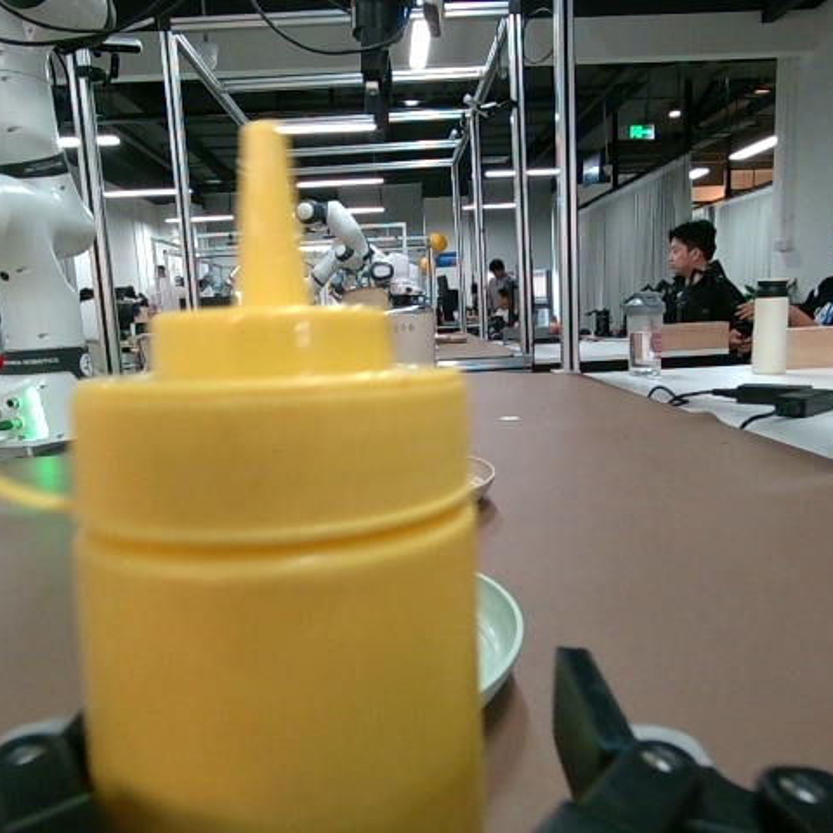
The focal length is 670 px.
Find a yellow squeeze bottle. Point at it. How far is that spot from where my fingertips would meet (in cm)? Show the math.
Where the fingertips would meet: pixel (371, 663), depth ≈ 16.4 cm
Yellow squeeze bottle: pixel (278, 580), depth ≈ 8.7 cm
Ahead = object depth − fingertip depth = 8.7 − 16.4 = -7.7 cm
Right of the fingertips ≈ -0.7 cm
Down from the fingertips ≈ -3.9 cm
Distance = √(ahead² + right² + down²) = √((-7.7)² + (-0.7)² + (-3.9)²) = 8.7 cm
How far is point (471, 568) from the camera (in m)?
0.108
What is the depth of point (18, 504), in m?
0.629
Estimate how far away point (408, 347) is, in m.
1.205
